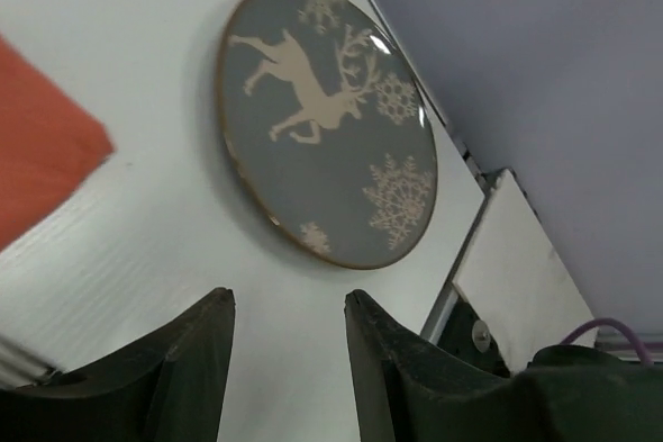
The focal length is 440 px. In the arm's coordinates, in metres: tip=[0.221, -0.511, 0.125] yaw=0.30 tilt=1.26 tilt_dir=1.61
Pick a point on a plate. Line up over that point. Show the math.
Plate: at (324, 116)
Where the gripper would land: (170, 321)
Error right in the picture ≈ 0.096 m
Error up in the picture ≈ 0.152 m
Picture right, in the arm's axes = (cos(yaw), sin(yaw)) = (cos(0.30), sin(0.30)) = (0.955, 0.296)
Picture up, in the arm's axes = (-sin(yaw), cos(yaw)) = (-0.296, 0.955)
Move = error right × picture right + error up × picture up = 0.096 × (0.955, 0.296) + 0.152 × (-0.296, 0.955) = (0.047, 0.174) m
Target = tip + move = (0.221, -0.511) + (0.047, 0.174) = (0.268, -0.337) m
Length of the move = √(0.047² + 0.174²) = 0.180 m
Lined up already (within 0.02 m)? 0.180 ≥ 0.02, so no
